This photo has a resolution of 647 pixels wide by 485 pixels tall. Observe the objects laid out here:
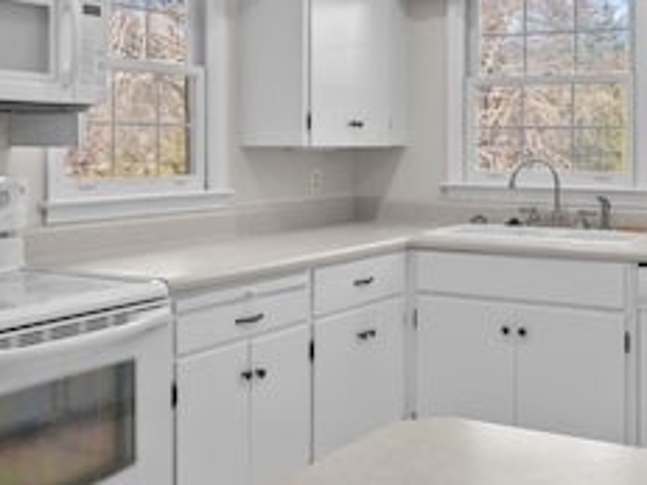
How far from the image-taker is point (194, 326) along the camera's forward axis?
306 centimetres

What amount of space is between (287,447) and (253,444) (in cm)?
20

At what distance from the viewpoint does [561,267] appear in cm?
387

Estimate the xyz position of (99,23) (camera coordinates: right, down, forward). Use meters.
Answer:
(-0.61, -0.60, 2.93)

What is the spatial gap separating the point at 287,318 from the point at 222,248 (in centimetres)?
44

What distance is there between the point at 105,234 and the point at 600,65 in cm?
231

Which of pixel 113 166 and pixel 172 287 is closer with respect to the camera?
pixel 172 287

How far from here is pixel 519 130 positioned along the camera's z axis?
4782 millimetres

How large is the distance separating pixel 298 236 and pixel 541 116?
1.29 metres

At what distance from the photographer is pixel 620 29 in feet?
14.8

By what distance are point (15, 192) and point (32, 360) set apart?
0.80m

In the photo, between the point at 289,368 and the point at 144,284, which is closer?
the point at 144,284

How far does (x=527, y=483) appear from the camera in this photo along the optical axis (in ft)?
3.60

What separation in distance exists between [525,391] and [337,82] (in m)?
1.44

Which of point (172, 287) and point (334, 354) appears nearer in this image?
point (172, 287)

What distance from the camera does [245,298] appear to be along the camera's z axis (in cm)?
326

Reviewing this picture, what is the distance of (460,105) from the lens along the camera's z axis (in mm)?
4845

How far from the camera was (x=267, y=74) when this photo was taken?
4200mm

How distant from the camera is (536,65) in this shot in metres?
4.74

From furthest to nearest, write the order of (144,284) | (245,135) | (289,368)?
(245,135), (289,368), (144,284)

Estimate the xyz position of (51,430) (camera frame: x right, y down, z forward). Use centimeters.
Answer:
(-64, 44, 253)

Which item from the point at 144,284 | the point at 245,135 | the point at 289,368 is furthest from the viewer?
the point at 245,135

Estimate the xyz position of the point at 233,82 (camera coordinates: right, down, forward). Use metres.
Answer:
(-0.35, -0.63, 4.22)
